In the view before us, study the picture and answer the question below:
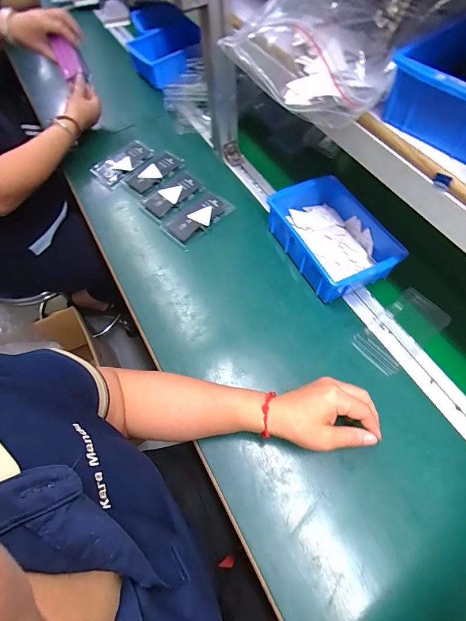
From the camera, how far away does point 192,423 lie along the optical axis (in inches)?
15.56

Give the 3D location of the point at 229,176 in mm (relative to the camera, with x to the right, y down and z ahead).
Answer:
(-7, -272, 669)

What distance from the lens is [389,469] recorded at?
400mm

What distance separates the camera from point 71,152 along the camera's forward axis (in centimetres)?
71.0

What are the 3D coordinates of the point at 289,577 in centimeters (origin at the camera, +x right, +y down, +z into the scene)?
(6.1, 29.1, 36.4)

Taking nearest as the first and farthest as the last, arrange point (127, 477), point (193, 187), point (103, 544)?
point (103, 544), point (127, 477), point (193, 187)

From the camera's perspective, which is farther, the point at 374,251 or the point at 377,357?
the point at 374,251

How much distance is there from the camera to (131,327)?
126.1 cm

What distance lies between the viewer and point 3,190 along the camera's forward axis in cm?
57.7

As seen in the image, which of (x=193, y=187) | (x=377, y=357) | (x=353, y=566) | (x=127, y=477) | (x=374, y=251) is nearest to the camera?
(x=127, y=477)

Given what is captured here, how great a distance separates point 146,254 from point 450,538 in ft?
1.867

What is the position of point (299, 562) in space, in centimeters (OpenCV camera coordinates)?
(7.3, 28.0, 37.0)

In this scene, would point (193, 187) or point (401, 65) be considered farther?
point (193, 187)

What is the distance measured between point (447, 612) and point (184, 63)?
104.9 cm

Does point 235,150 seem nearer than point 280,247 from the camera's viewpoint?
No

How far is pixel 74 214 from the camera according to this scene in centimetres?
82.3

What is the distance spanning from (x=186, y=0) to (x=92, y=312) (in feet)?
3.067

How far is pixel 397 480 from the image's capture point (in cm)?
39.5

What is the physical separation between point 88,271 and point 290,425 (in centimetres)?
69.5

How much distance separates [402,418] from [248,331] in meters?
0.236

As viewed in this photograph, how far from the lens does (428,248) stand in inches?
22.29

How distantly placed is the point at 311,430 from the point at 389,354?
0.179 m

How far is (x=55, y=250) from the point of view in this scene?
31.58 inches
